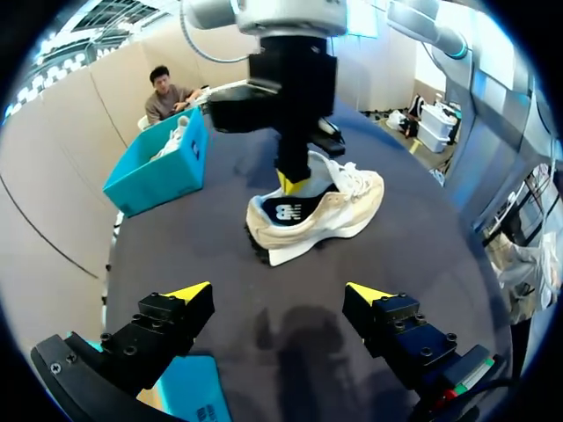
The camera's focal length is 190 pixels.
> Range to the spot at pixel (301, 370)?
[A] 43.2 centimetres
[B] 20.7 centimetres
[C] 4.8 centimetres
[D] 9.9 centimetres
B
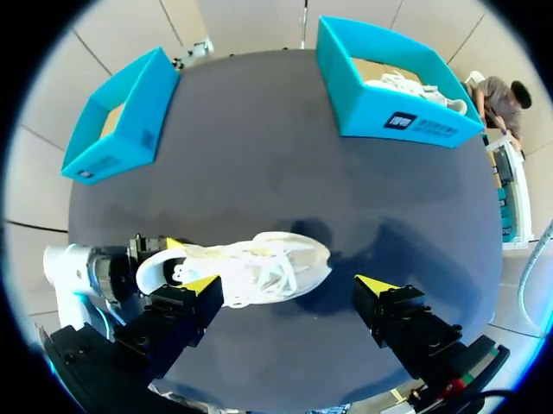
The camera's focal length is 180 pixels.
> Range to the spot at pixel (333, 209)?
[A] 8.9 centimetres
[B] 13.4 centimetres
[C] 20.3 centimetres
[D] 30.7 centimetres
D
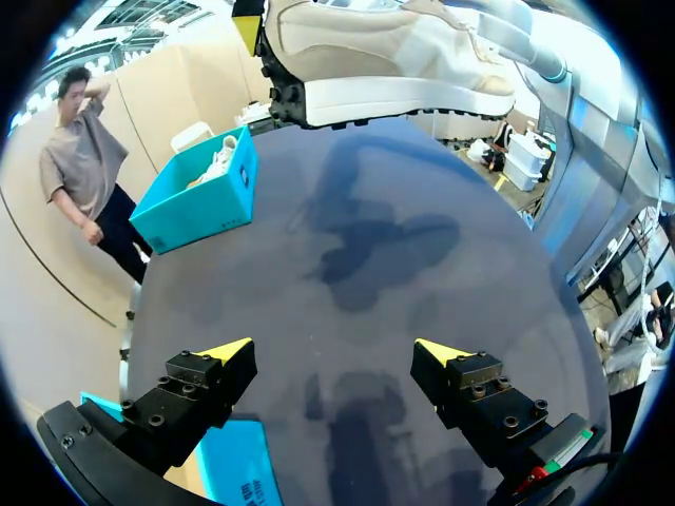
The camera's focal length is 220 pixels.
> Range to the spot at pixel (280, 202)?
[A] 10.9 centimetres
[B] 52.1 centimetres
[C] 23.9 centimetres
B
